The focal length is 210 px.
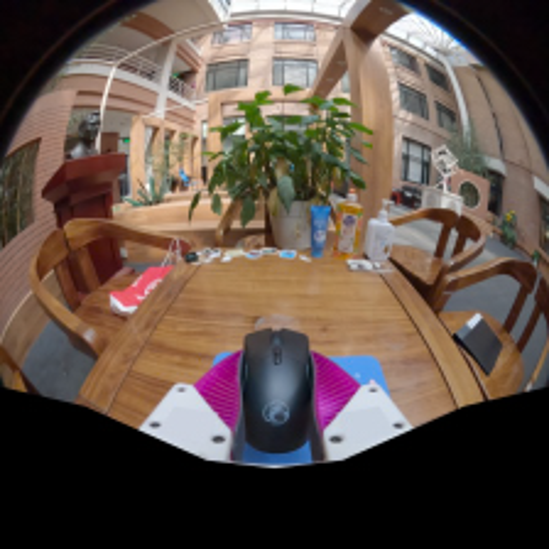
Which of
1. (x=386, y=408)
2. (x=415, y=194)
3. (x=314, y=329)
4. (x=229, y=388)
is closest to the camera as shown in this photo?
(x=386, y=408)

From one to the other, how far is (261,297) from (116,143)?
281.24 inches

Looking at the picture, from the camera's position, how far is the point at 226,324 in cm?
38.3

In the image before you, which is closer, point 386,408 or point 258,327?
point 386,408

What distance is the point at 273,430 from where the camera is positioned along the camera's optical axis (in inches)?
3.86

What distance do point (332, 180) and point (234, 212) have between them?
0.559m

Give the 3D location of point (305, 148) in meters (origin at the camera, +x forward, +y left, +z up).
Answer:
(0.911, -0.147, 0.612)

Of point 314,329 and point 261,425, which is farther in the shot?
point 314,329

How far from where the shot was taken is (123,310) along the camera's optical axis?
0.558 m

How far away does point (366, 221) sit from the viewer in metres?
1.656

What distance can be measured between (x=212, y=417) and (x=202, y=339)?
293 mm

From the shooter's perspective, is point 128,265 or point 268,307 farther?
point 128,265

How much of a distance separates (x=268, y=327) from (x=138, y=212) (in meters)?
2.446

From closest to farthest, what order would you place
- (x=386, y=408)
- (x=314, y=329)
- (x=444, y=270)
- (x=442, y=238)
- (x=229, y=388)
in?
(x=386, y=408) < (x=229, y=388) < (x=314, y=329) < (x=444, y=270) < (x=442, y=238)

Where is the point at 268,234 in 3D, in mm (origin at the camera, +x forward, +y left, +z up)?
(1450, 44, 272)

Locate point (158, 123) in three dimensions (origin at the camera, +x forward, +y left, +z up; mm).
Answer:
(4309, 3394, 4360)

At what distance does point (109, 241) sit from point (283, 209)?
4.638 ft

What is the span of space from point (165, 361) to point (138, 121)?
20.308 ft

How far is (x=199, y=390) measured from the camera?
9.3 centimetres

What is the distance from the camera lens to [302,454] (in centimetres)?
17.3

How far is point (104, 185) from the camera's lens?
1120mm

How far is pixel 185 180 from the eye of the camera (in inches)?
217.53

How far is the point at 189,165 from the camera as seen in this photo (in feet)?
20.335
